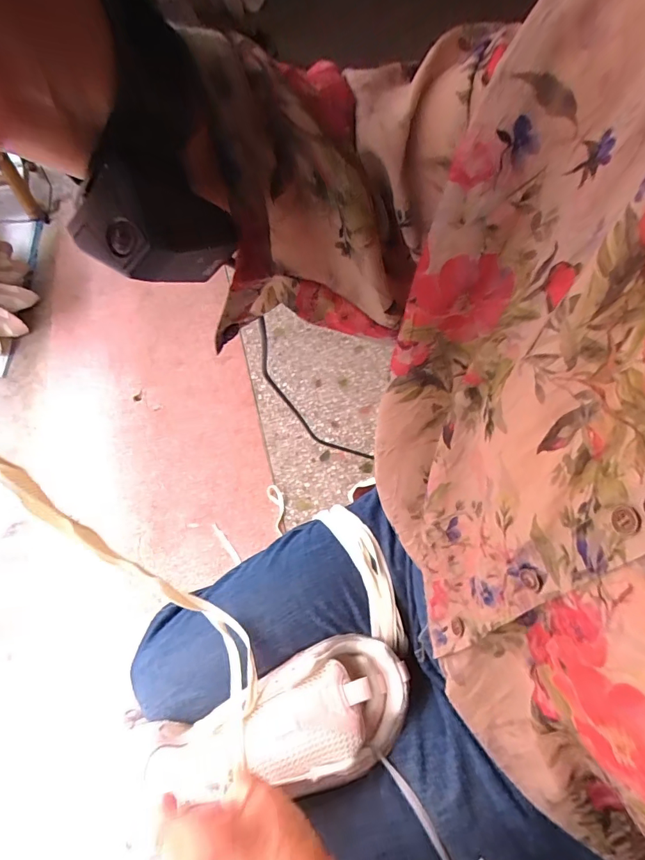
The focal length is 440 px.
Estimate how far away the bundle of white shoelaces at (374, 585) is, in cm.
43.6
